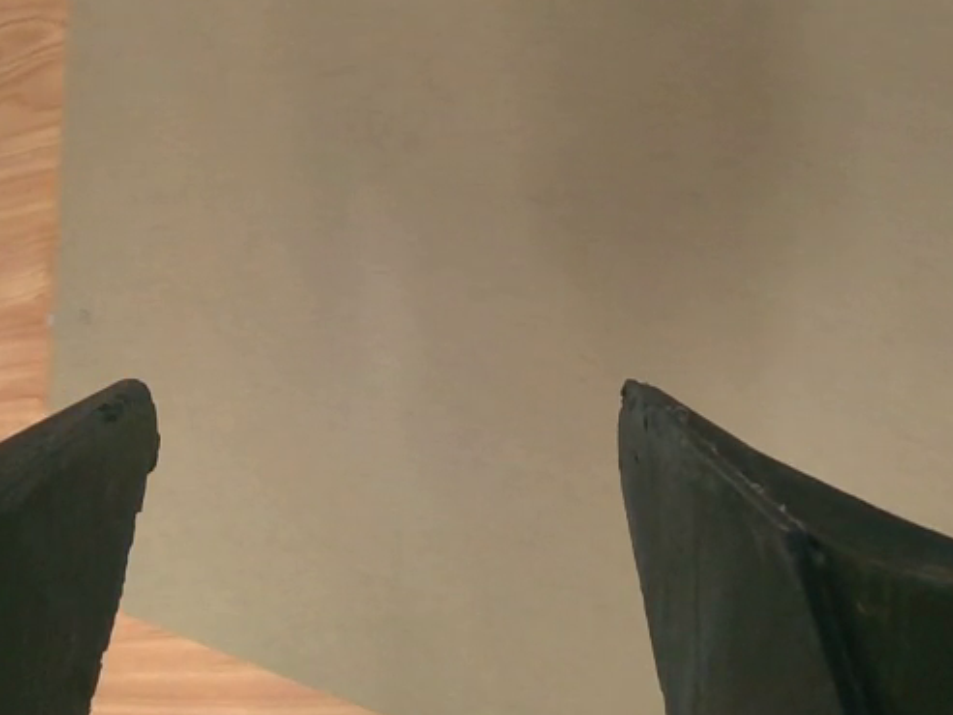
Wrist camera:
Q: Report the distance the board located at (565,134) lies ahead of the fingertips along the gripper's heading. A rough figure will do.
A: 11 cm
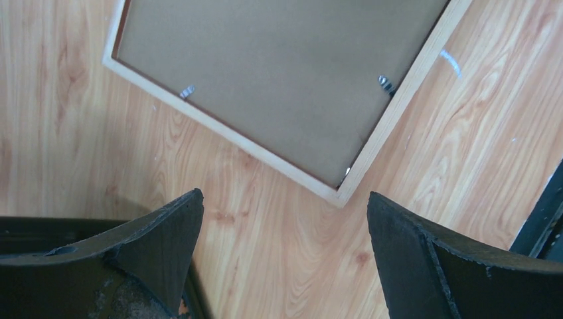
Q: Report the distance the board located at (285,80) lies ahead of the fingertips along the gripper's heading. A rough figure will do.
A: 17 cm
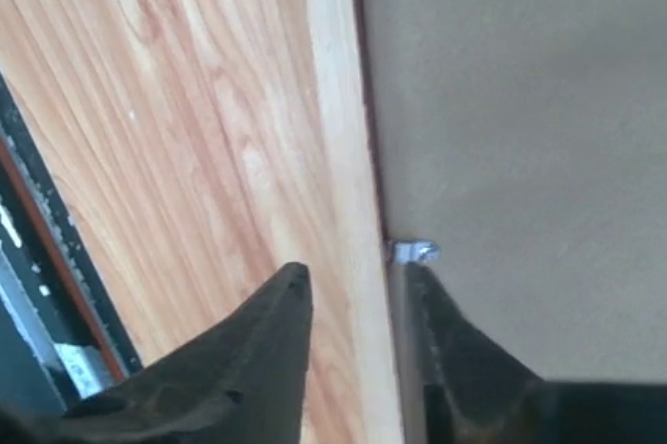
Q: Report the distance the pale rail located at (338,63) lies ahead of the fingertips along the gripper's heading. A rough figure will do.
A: 9 cm
